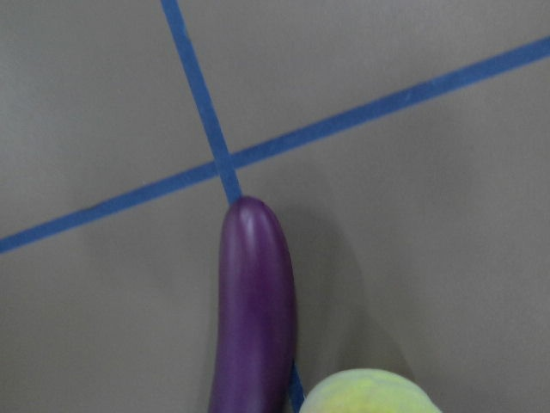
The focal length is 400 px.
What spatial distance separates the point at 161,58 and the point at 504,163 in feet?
0.667

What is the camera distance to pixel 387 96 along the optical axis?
8.46 inches

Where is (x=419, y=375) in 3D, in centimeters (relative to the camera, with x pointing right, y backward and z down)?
(7.9, -21.6, 9.3)

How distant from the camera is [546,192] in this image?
199 millimetres

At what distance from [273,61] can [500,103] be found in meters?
0.123

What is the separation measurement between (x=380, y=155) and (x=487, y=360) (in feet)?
0.402

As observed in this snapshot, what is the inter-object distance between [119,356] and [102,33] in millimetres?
207

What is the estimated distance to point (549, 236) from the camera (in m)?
0.200

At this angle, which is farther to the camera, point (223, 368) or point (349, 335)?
point (349, 335)

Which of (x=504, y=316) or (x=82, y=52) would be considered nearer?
(x=504, y=316)

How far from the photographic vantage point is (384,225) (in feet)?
0.714

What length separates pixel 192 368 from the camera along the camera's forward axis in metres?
0.245

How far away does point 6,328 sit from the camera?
0.907 ft

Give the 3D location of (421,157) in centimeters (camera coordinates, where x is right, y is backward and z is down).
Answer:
(7.8, -21.2, -2.6)

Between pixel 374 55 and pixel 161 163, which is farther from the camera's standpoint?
pixel 161 163

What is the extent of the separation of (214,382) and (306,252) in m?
0.085

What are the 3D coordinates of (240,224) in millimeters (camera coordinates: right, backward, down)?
(-18, -206, 10)

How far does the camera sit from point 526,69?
0.199m

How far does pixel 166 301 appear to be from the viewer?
0.248 meters

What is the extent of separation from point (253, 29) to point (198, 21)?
3.6 cm

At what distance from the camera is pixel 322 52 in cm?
22.1

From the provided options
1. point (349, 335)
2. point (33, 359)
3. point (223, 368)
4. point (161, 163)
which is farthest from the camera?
point (33, 359)

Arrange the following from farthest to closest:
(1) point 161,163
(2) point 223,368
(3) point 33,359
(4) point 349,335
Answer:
(3) point 33,359 → (1) point 161,163 → (4) point 349,335 → (2) point 223,368
